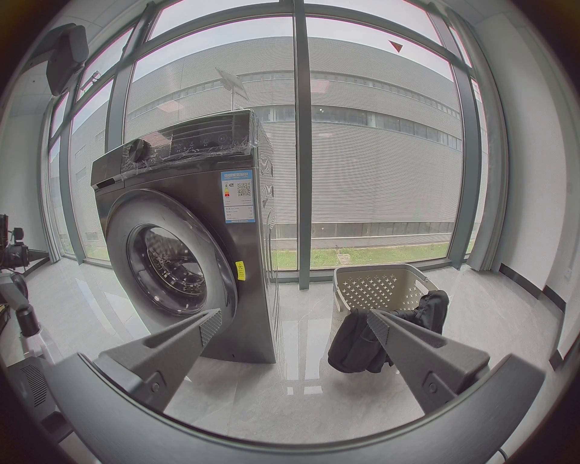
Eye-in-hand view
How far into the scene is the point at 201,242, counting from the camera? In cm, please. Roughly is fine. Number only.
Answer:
30
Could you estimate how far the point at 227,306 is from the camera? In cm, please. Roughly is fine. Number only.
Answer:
35
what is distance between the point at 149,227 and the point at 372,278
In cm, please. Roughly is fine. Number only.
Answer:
80
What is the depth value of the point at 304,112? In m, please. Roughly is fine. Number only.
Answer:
0.67
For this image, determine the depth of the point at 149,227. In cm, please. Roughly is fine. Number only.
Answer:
33
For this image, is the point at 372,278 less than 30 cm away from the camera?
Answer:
no
